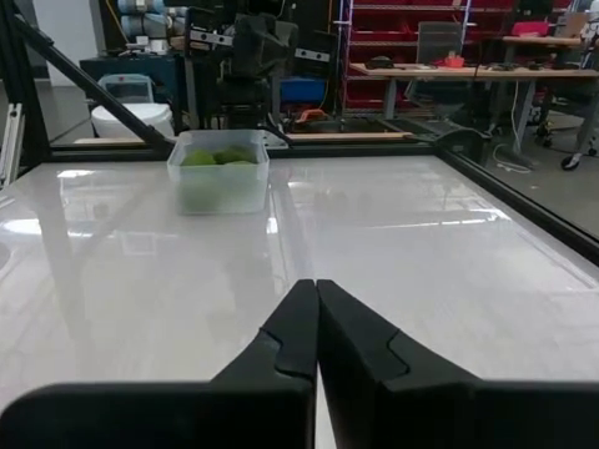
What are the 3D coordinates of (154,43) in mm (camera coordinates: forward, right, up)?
(2484, -908, 1132)

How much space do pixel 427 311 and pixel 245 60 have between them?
32.3 centimetres

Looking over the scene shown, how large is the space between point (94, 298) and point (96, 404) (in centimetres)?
35.7

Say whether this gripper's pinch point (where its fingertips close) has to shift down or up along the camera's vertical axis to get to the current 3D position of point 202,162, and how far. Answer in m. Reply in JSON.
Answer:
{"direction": "up", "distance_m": 0.106}

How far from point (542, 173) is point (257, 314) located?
11.255 ft

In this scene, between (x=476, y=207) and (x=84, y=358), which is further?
(x=476, y=207)

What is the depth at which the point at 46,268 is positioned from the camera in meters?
0.387

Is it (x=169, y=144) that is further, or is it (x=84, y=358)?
(x=169, y=144)

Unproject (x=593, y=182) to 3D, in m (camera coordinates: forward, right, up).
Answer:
(3.035, 2.119, 0.302)

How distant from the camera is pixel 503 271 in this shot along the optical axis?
16.47 inches

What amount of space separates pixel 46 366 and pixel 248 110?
0.512 meters

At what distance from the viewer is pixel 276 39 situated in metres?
0.443

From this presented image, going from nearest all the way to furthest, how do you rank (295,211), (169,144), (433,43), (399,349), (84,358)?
(399,349) < (84,358) < (295,211) < (169,144) < (433,43)

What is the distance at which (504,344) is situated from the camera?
0.321 m

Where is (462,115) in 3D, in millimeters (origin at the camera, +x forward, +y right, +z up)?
(3666, 1432, 964)

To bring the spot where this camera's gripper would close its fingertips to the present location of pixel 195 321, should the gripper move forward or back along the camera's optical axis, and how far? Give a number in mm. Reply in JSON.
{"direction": "forward", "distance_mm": 219}

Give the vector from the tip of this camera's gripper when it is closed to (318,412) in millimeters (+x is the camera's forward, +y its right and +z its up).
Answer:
(145, 7, -99)

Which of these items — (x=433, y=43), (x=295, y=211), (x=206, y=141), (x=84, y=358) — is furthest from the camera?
(x=433, y=43)

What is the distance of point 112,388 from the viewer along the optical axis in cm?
3.4

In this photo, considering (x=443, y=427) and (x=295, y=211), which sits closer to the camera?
(x=443, y=427)

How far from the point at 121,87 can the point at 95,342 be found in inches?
98.53

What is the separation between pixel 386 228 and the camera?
49.3 cm

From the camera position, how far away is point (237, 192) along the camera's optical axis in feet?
1.643

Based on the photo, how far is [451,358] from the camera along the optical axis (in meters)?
0.304

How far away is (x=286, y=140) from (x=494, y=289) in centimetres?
45.6

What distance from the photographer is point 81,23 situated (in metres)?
4.069

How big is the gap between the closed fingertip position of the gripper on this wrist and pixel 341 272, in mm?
297
